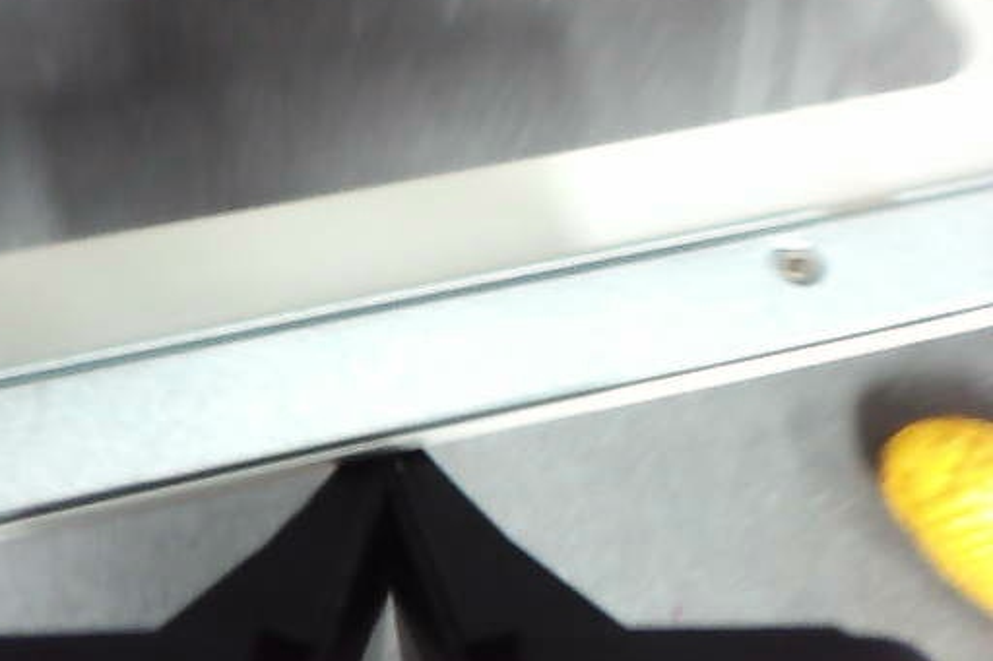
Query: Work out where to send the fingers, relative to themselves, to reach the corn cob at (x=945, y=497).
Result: 15.1 cm to the right / 6.8 cm down / 10.0 cm forward
